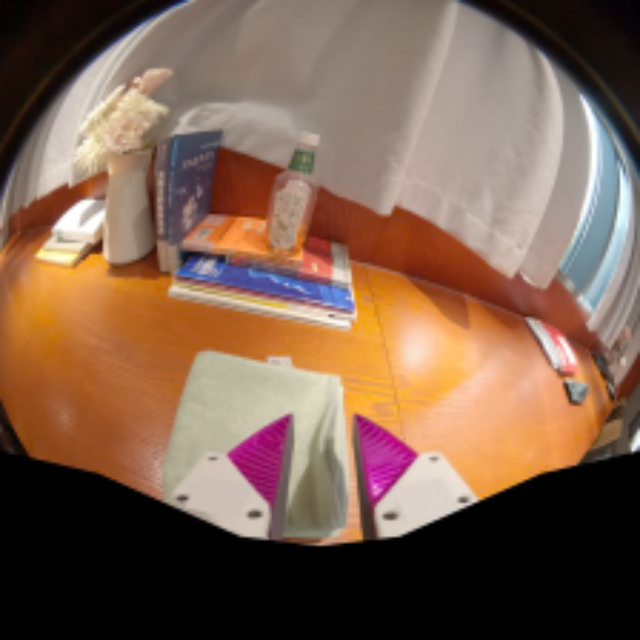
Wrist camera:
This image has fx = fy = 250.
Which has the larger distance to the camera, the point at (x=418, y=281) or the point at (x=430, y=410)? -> point at (x=418, y=281)
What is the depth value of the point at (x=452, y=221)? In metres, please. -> 0.422
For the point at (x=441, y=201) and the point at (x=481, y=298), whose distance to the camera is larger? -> point at (x=481, y=298)
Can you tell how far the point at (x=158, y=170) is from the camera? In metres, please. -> 0.250
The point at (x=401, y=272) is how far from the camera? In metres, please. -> 0.580
